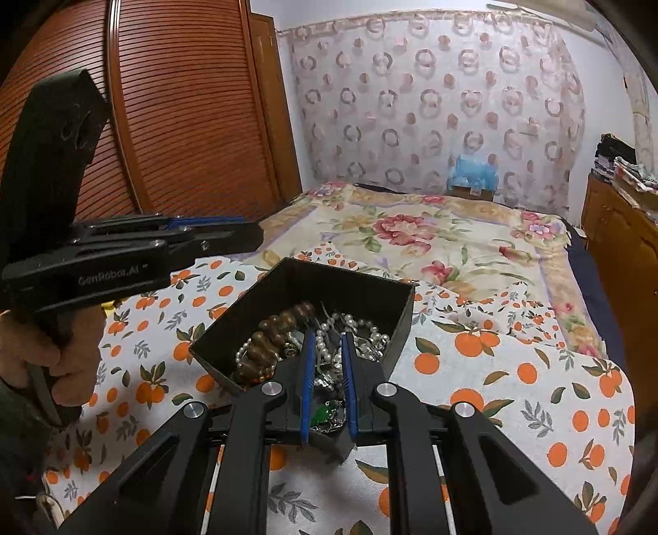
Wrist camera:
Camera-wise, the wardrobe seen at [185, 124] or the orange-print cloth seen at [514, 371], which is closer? orange-print cloth
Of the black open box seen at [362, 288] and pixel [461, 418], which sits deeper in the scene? black open box seen at [362, 288]
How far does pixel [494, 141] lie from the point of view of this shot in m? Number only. 1.31
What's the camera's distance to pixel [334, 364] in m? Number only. 0.19
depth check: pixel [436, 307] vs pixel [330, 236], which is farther pixel [330, 236]
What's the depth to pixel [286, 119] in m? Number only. 1.83
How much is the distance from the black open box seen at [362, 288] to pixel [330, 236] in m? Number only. 0.81
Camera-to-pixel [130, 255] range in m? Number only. 0.07
